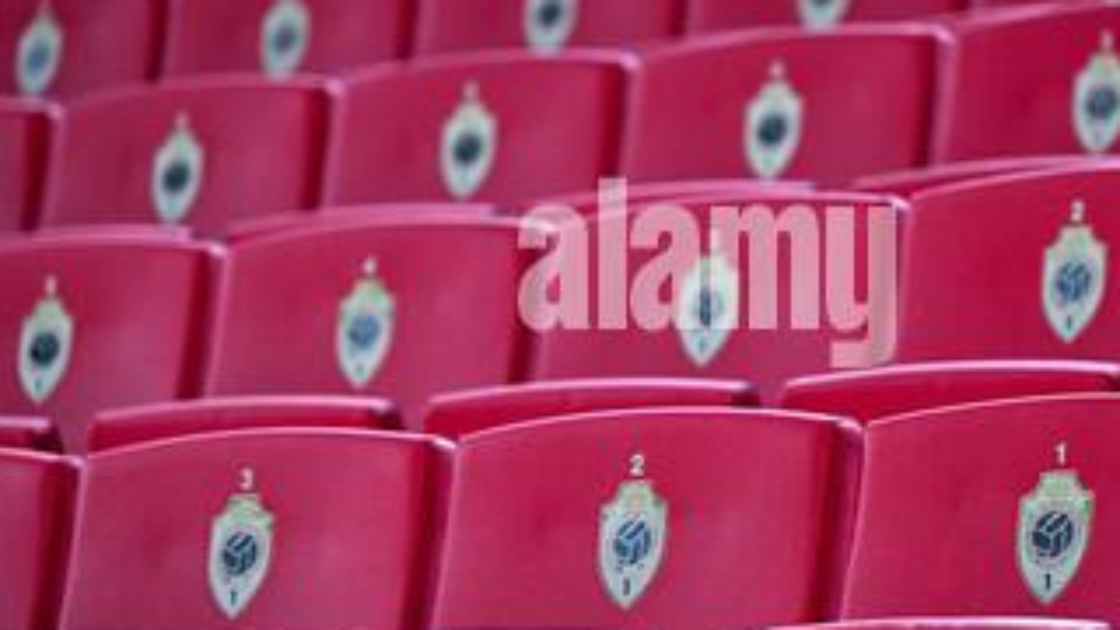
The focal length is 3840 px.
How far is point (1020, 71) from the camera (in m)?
5.43
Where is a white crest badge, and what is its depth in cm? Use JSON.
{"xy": [631, 537], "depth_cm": 422.1}
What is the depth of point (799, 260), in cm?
490.3
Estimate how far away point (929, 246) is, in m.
4.78
